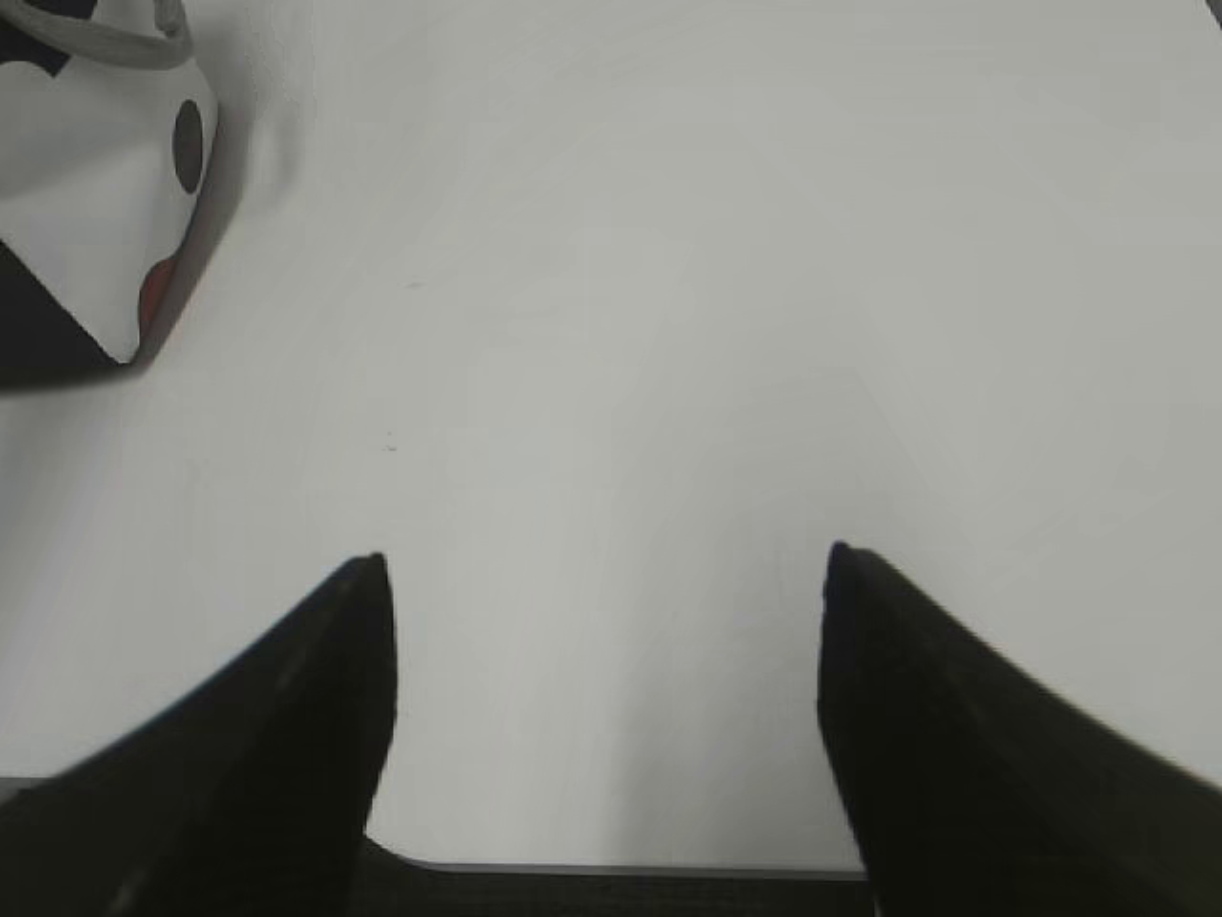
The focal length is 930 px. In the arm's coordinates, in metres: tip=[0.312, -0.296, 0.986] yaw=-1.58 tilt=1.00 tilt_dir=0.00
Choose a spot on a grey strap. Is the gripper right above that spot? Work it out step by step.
Grey strap: pixel (100, 42)
Spot straight below the gripper: (602, 871)
Gap right in the picture ≈ -0.207 m
Gap up in the picture ≈ 0.309 m
Picture right, in the arm's axes = (cos(yaw), sin(yaw)) = (cos(-1.58), sin(-1.58)) = (-0.009, -1.000)
Picture up, in the arm's axes = (-sin(yaw), cos(yaw)) = (1.000, -0.009)
Move = gap right * picture right + gap up * picture up = -0.207 * (-0.009, -1.000) + 0.309 * (1.000, -0.009) = (0.311, 0.204) m
Goal = tip + move = (0.312, -0.296) + (0.311, 0.204) = (0.623, -0.092) m
Length of the move = sqrt(0.311^2 + 0.204^2) = 0.372 m
Lined up (within 0.02 m)? 0.372 >= 0.02, so no
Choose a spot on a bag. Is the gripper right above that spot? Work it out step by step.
Bag: pixel (107, 104)
Spot straight below the gripper: (602, 871)
Gap right in the picture ≈ -0.216 m
Gap up in the picture ≈ 0.308 m
Picture right, in the arm's axes = (cos(yaw), sin(yaw)) = (cos(-1.58), sin(-1.58)) = (-0.009, -1.000)
Picture up, in the arm's axes = (-sin(yaw), cos(yaw)) = (1.000, -0.009)
Move = gap right * picture right + gap up * picture up = -0.216 * (-0.009, -1.000) + 0.308 * (1.000, -0.009) = (0.310, 0.213) m
Goal = tip + move = (0.312, -0.296) + (0.310, 0.213) = (0.622, -0.083) m
Length of the move = sqrt(0.310^2 + 0.213^2) = 0.376 m
Lined up (within 0.02 m)? 0.376 >= 0.02, so no
